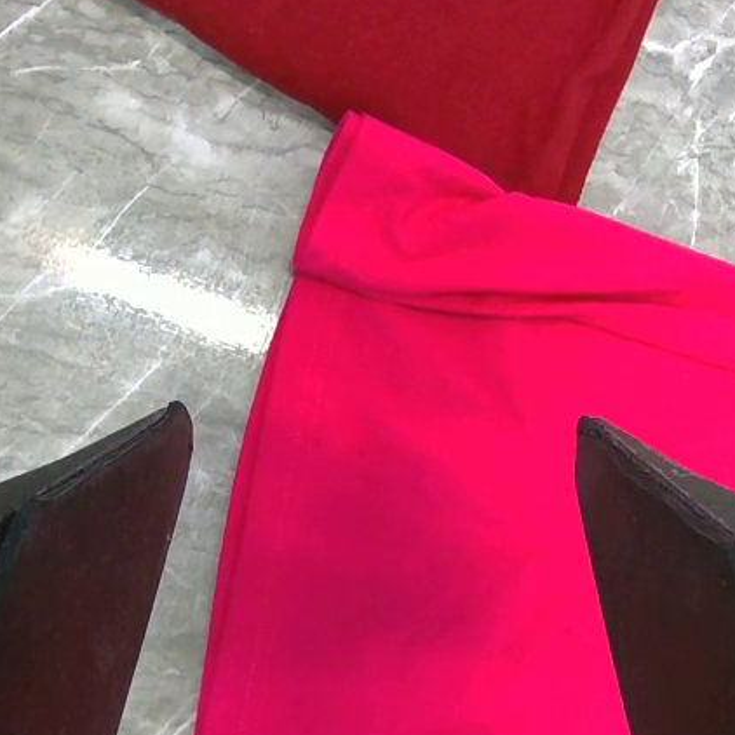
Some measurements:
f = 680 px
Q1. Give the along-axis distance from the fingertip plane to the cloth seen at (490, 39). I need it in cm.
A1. 20.5

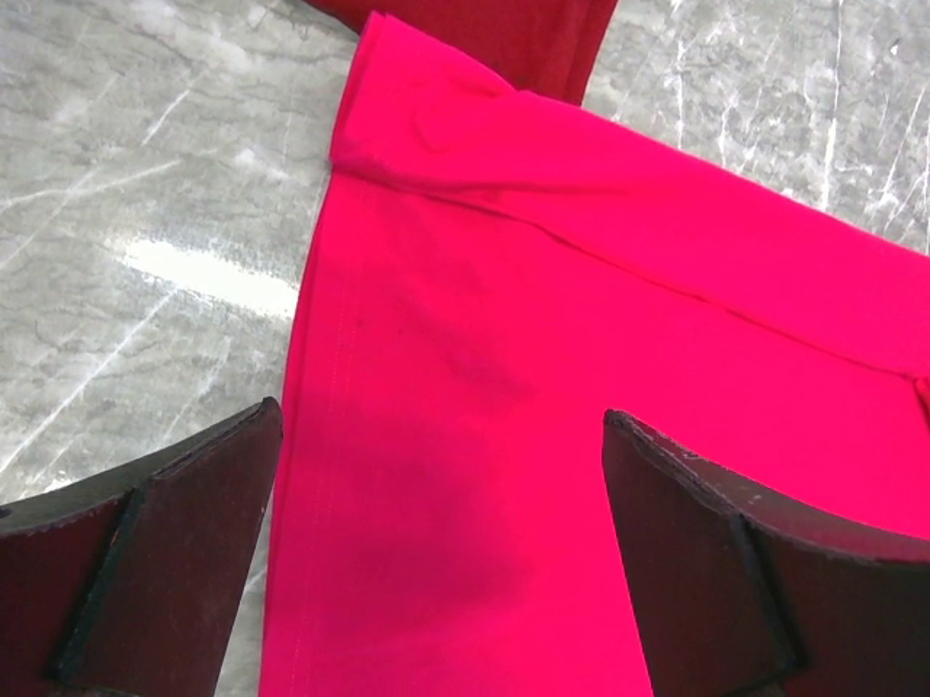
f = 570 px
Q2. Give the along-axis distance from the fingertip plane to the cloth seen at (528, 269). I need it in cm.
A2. 13.7

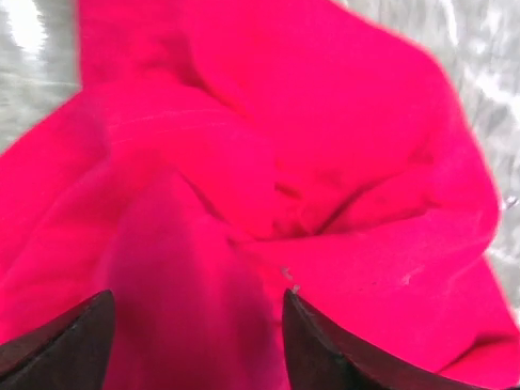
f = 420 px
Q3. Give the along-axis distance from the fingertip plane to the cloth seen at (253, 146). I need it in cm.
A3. 7.2

